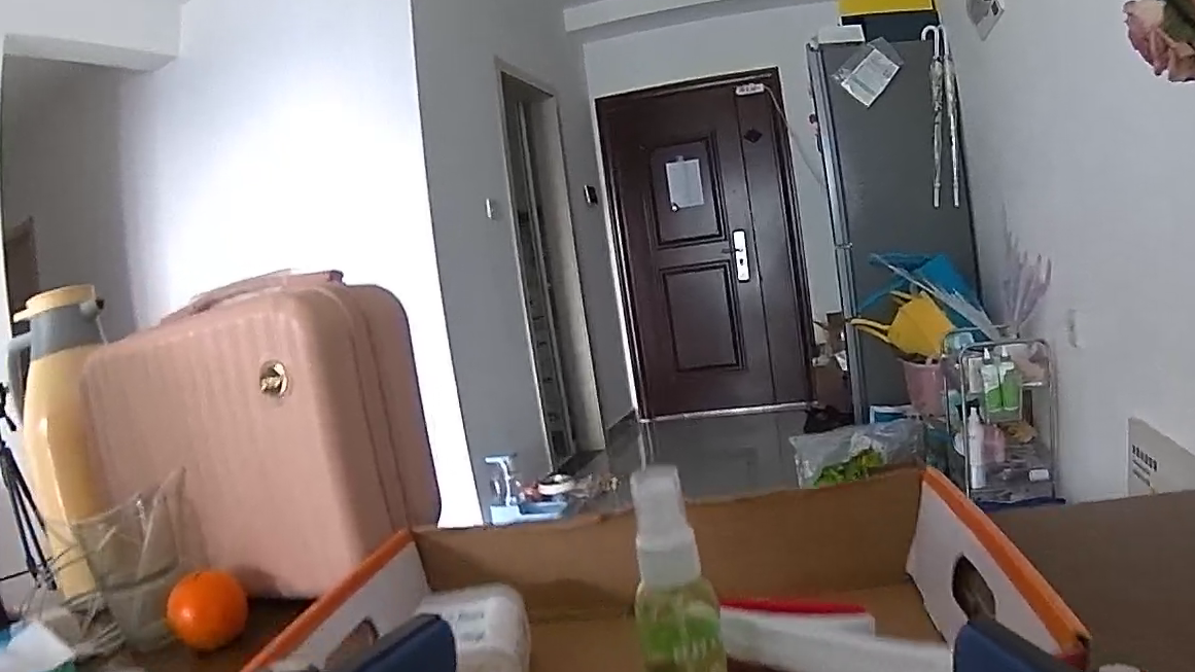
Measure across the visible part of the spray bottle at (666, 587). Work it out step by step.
Actual size ≈ 2.8 cm
Edges: (637, 592), (709, 582)
Size in the image = √((709 − 637)² + (592 − 582)²) = 73 px
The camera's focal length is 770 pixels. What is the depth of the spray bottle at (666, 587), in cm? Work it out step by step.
Depth = focal length × actual size ÷ size in the image = 770 × 2.8 ÷ 73 = 29.5 cm
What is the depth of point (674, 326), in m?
4.96
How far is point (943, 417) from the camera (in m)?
2.39
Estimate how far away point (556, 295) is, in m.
4.18
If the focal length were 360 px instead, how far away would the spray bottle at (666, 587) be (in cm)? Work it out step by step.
Depth = focal length × actual size ÷ size in the image = 360 × 2.8 ÷ 73 = 13.8 cm
